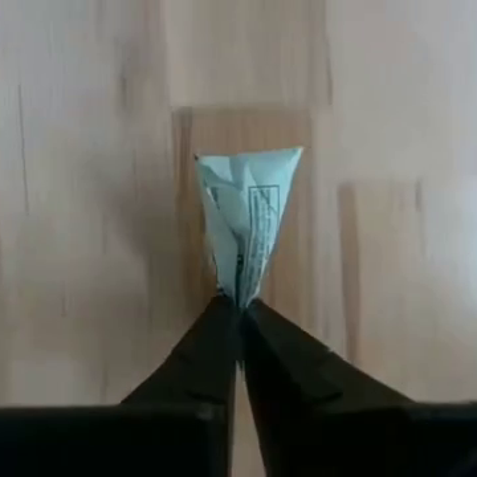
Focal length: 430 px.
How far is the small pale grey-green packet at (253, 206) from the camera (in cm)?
10.5
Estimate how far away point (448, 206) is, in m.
0.120
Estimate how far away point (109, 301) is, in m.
0.107
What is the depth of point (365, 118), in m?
0.116
